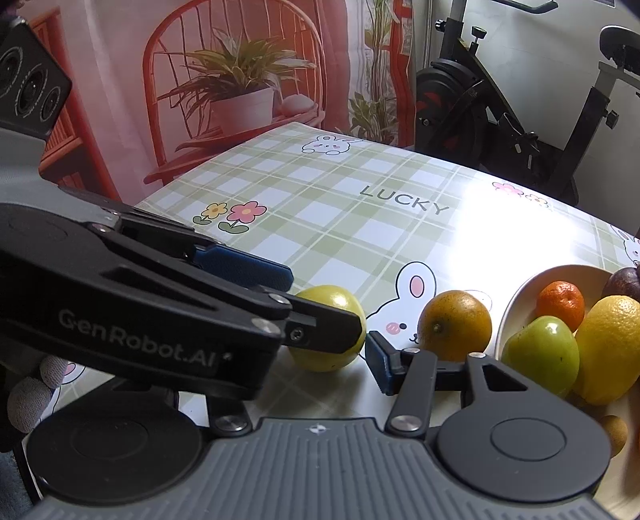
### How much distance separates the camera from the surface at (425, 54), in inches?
43 inches

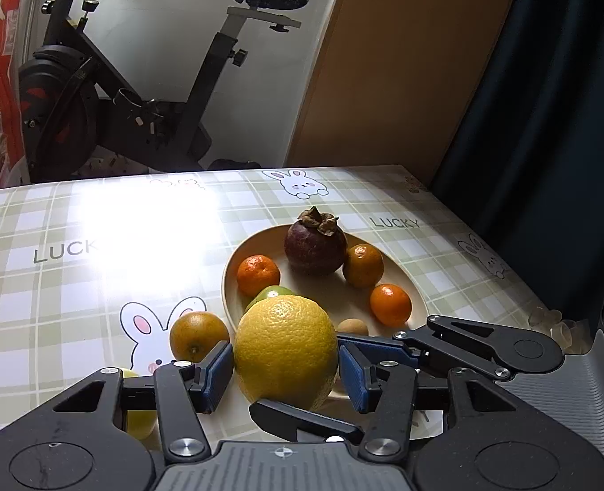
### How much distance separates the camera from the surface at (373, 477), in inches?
2 inches

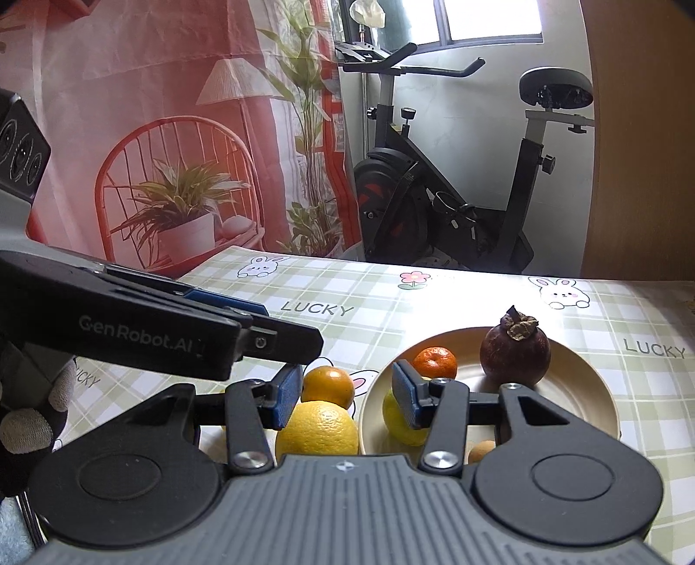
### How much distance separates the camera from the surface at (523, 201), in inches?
32 inches

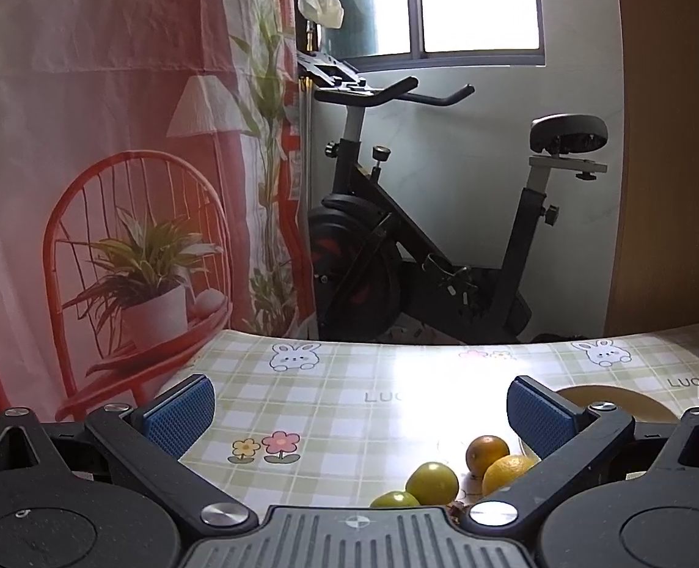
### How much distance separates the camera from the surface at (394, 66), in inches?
60 inches

